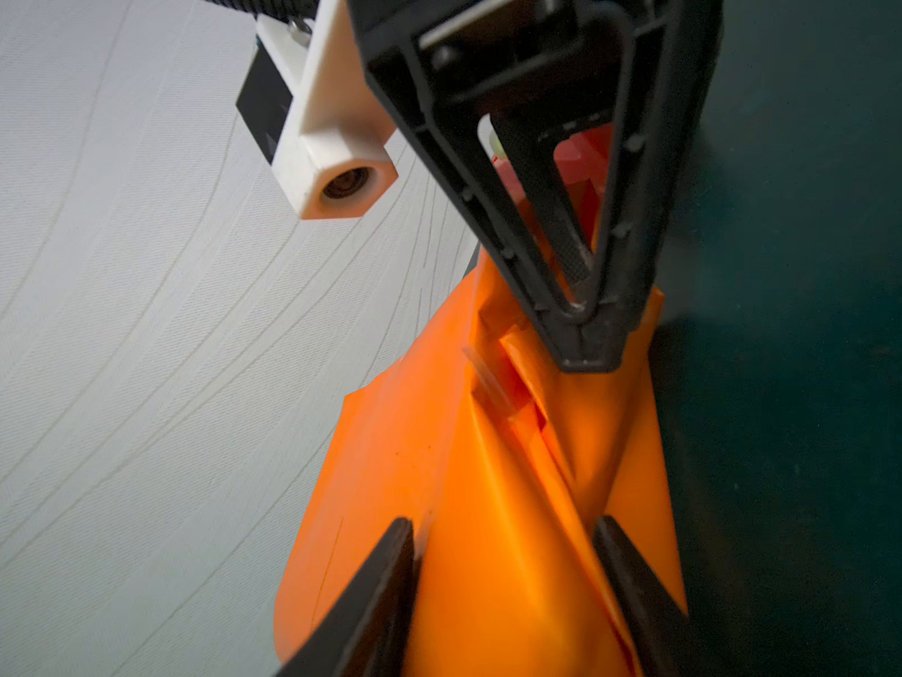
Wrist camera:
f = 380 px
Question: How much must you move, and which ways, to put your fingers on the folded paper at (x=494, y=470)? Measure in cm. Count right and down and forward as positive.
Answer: (-0.2, -3.4, -1.0)

